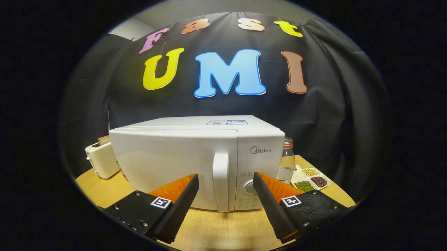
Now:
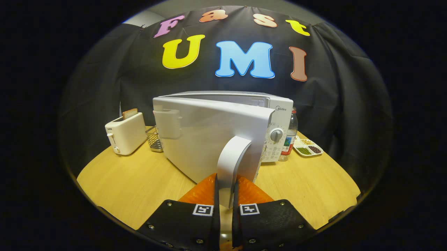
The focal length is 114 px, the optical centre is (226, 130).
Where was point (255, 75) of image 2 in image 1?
[241, 93]
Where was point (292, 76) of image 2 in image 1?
[288, 89]
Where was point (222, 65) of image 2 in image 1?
[202, 83]
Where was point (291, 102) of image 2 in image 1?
[279, 135]
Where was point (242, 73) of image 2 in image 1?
[225, 91]
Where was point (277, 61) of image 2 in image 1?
[267, 71]
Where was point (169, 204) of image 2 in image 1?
on the gripper
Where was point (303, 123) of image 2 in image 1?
[306, 145]
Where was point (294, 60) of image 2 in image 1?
[288, 67]
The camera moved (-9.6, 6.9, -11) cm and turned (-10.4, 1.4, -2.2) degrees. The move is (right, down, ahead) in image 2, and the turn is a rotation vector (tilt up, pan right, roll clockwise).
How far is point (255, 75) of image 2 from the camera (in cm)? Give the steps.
Same point in image 1: (241, 93)
Lens distortion: too large to triangulate
Depth ≈ 57.2 cm
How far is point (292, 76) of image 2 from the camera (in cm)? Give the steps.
Same point in image 1: (288, 89)
Lens distortion: too large to triangulate
Depth ≈ 54.1 cm
